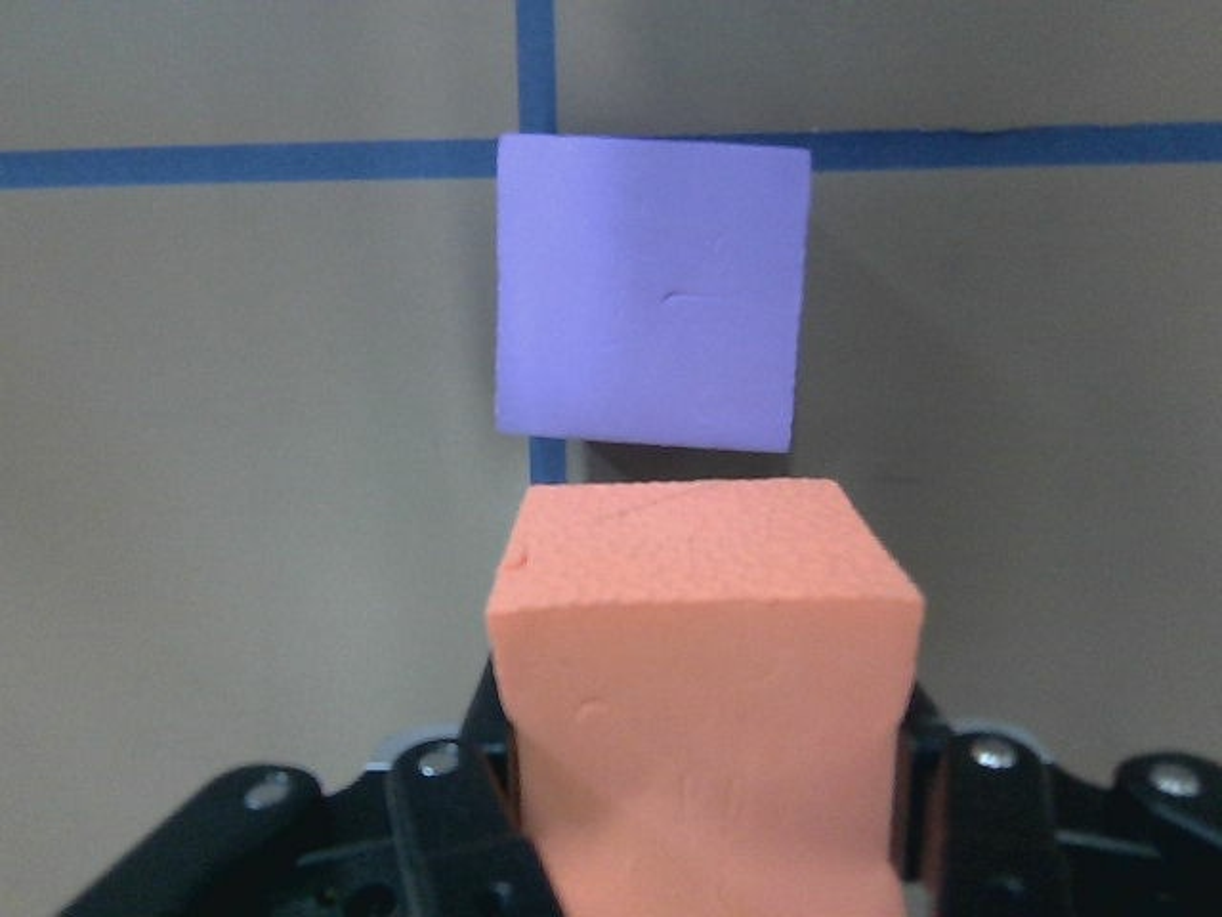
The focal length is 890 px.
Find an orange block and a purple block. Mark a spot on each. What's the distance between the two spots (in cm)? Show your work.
Orange block: at (707, 639), depth ≈ 12.1 cm
Purple block: at (652, 256), depth ≈ 17.1 cm
Offset in the image plane ≈ 6.3 cm
Depth offset = 17.1 − 12.1 = 5.0 cm
Total distance = √(offset in the image plane² + depth offset²) = √(6.3² + 5.0²) = 8.0 cm
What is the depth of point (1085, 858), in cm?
9.7
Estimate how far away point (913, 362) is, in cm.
23.4
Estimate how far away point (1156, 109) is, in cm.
21.9
